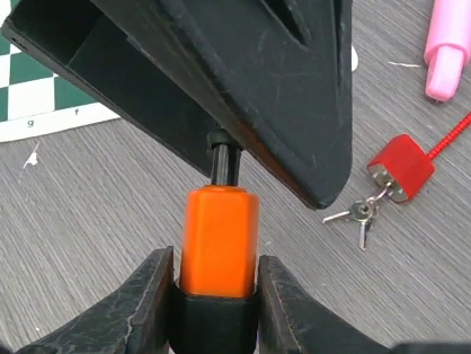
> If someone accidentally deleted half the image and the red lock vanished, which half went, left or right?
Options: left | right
right
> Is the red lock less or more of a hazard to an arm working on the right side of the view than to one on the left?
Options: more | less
more
